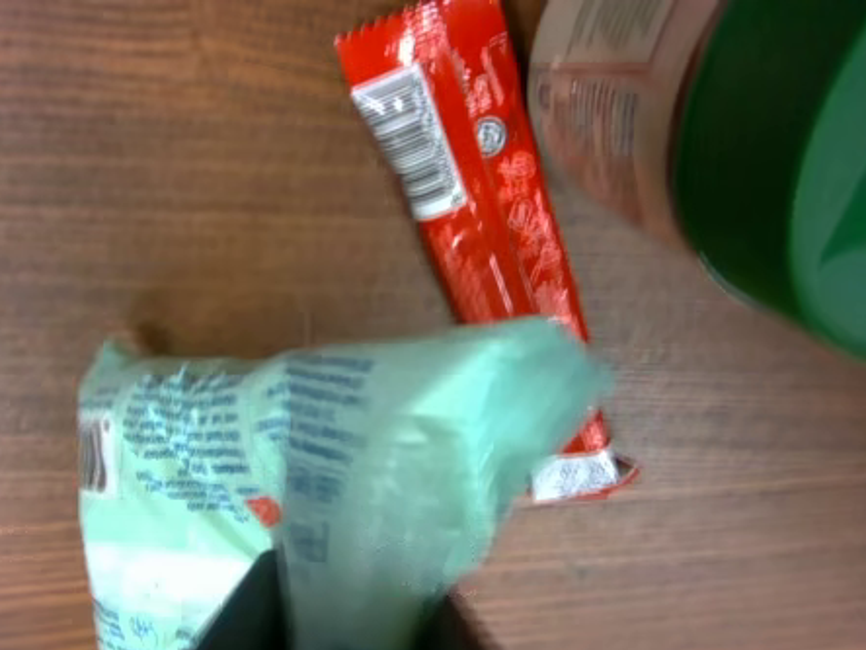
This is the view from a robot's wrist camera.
Prompt: Range to the green packet at pixel <346, 455> in centimetres?
Response: Approx. 7.8 centimetres.

Prompt: How far do the arm's fingertips sit from the red packet at pixel <428, 65> in centimetres?
Response: Approx. 10.5 centimetres.

Prompt: Report the green packet at pixel <346, 455>'s offset above or below the gripper's aim line in the gripper frame. Answer in centimetres.
Response: Up by 2.7 centimetres.

